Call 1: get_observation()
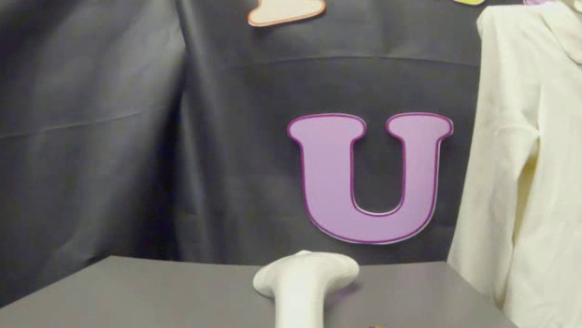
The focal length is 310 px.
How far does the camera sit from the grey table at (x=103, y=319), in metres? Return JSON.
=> {"result_m": 0.210}
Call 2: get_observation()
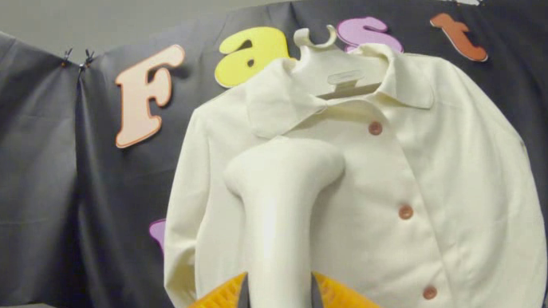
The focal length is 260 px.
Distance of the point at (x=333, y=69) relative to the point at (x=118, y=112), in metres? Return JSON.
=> {"result_m": 0.686}
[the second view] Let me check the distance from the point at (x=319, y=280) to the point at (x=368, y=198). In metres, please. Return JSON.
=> {"result_m": 0.126}
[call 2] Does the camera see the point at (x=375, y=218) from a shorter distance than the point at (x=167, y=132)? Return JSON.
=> {"result": true}
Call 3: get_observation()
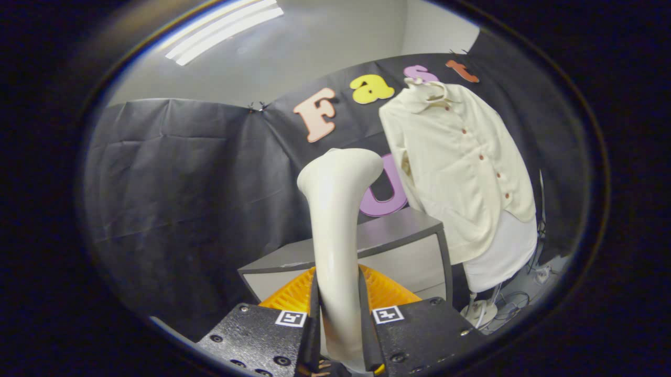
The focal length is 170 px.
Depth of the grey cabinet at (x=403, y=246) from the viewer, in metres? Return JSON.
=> {"result_m": 0.275}
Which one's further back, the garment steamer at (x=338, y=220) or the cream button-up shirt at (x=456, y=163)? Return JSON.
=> {"result": "cream button-up shirt"}
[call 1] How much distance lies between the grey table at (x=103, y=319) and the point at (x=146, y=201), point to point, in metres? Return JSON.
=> {"result_m": 0.323}
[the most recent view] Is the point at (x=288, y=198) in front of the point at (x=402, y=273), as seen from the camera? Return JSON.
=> {"result": false}
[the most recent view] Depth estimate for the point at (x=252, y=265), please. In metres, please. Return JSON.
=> {"result_m": 0.405}
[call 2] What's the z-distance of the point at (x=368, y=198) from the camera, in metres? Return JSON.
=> {"result_m": 0.226}
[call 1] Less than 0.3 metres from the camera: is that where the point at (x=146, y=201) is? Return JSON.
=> {"result": false}
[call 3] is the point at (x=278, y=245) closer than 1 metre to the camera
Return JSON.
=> {"result": true}
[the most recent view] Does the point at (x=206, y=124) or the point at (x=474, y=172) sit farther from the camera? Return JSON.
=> {"result": "point at (x=206, y=124)"}
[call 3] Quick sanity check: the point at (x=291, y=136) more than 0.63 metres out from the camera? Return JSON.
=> {"result": true}
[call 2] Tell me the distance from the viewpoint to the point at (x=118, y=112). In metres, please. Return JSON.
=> {"result_m": 0.707}
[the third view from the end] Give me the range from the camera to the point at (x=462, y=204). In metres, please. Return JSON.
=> {"result_m": 0.307}
